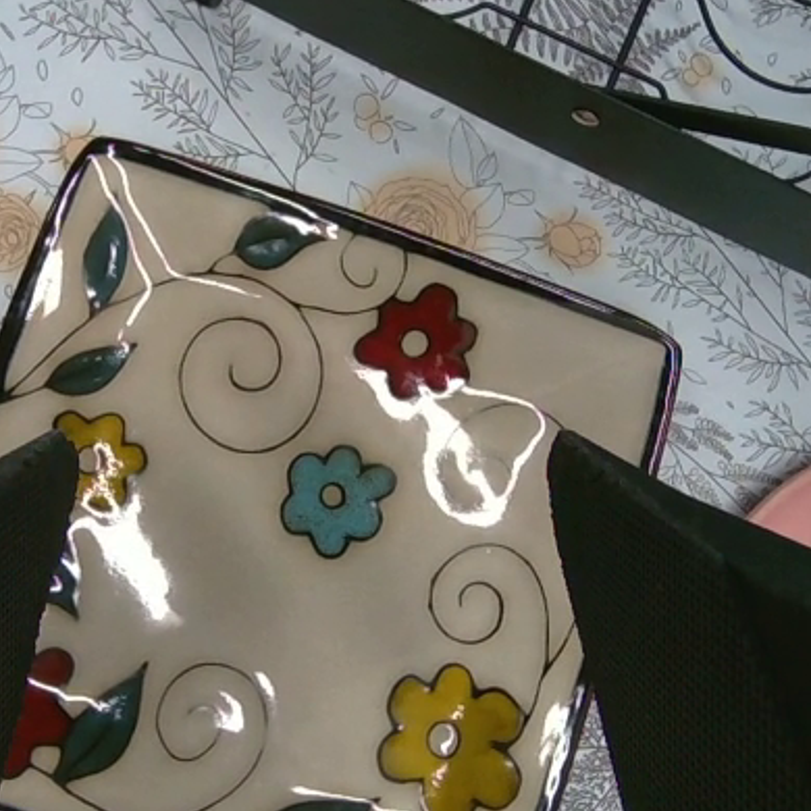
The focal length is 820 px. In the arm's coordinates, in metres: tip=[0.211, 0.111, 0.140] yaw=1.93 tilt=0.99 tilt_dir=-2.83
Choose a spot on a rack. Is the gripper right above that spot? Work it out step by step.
Rack: at (577, 96)
Going straight down, the gripper lands at: (291, 447)
Gap right in the picture ≈ 0.077 m
Gap up in the picture ≈ 0.097 m
Picture right, in the arm's axes = (cos(yaw), sin(yaw)) = (cos(1.93), sin(1.93)) = (-0.352, 0.936)
Picture up, in the arm's axes = (-sin(yaw), cos(yaw)) = (-0.936, -0.352)
Move = gap right × picture right + gap up × picture up = 0.077 × (-0.352, 0.936) + 0.097 × (-0.936, -0.352) = (-0.118, 0.038) m
Goal = tip + move = (0.211, 0.111) + (-0.118, 0.038) = (0.093, 0.149) m
Length of the move = √((-0.118)² + 0.038²) = 0.124 m
Lined up (within 0.02 m)? 0.124 ≥ 0.02, so no
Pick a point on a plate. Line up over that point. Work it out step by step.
Plate: at (308, 629)
Going straight down, the gripper lands at: (291, 447)
Gap right in the picture ≈ 0.006 m
Gap up in the picture ≈ -0.058 m
Picture right, in the arm's axes = (cos(yaw), sin(yaw)) = (cos(1.93), sin(1.93)) = (-0.352, 0.936)
Picture up, in the arm's axes = (-sin(yaw), cos(yaw)) = (-0.936, -0.352)
Move = gap right × picture right + gap up × picture up = 0.006 × (-0.352, 0.936) + (-0.058) × (-0.936, -0.352) = (0.052, 0.026) m
Goal = tip + move = (0.211, 0.111) + (0.052, 0.026) = (0.263, 0.137) m
Length of the move = √(0.052² + 0.026²) = 0.058 m
Lined up already (within 0.02 m)? 0.058 ≥ 0.02, so no
